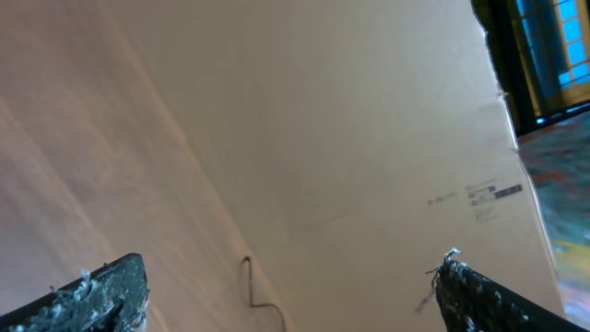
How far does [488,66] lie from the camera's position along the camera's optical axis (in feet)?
2.23

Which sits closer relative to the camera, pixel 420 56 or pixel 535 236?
pixel 420 56

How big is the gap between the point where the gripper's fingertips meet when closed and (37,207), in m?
0.45

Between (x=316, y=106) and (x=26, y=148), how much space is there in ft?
1.82

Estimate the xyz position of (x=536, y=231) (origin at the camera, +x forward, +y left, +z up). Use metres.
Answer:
(0.785, -0.639, -0.170)

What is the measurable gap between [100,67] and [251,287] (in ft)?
2.04

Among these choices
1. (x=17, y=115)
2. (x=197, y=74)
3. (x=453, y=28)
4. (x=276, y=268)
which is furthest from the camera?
(x=276, y=268)

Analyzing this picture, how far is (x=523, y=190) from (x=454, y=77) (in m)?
0.35

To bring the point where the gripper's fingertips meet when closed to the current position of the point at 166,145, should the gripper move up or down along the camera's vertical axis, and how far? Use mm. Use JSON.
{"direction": "up", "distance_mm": 84}

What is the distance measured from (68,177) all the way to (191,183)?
29.7 centimetres

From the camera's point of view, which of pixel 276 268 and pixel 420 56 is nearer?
pixel 420 56

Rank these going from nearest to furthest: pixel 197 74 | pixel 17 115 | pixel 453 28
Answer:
pixel 17 115
pixel 453 28
pixel 197 74

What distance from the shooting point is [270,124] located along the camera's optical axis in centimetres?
77.2

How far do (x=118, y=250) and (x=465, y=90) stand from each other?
2.566 ft

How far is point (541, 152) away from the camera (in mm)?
2388

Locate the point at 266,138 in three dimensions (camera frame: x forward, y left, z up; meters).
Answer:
(0.783, 0.076, 0.073)

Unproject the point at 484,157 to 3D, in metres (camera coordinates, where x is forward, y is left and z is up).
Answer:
(0.742, -0.470, 0.024)

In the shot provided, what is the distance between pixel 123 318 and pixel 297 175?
72.5 centimetres

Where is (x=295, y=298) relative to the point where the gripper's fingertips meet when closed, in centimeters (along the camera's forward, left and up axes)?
(84.2, 0.0, -37.9)

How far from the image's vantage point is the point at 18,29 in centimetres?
46.7

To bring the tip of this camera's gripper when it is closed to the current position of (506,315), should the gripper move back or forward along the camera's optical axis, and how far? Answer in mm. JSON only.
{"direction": "back", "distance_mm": 29}

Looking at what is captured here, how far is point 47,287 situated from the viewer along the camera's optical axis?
366mm

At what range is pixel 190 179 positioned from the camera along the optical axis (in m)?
0.73

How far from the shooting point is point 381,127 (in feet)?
2.44

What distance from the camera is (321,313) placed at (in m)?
0.95

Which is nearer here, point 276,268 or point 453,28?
point 453,28

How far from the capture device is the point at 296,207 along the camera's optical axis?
837 mm
